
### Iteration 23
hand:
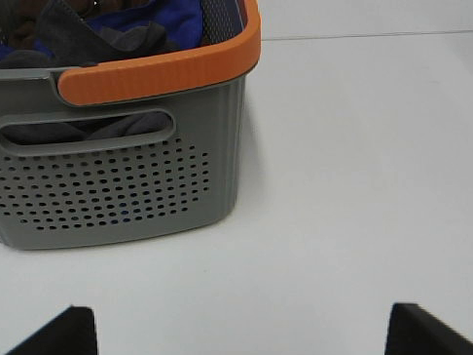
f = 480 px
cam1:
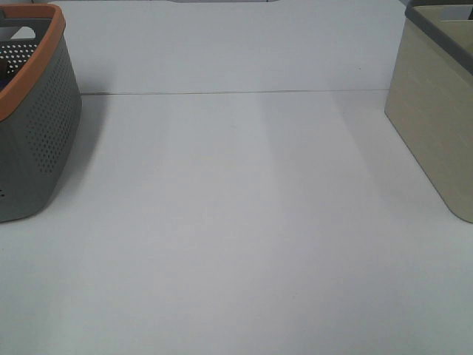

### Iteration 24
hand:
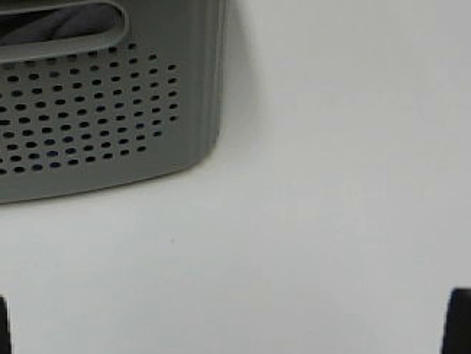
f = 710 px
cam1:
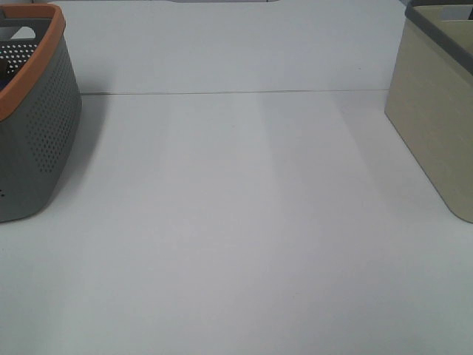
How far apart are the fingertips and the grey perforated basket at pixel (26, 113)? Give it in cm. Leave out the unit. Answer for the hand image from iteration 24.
28.7
